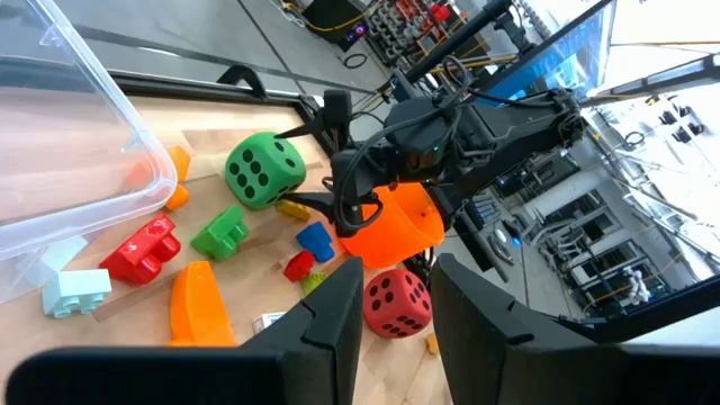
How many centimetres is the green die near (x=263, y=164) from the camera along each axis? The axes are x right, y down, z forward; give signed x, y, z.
(-12.8, -5.3, 46.9)
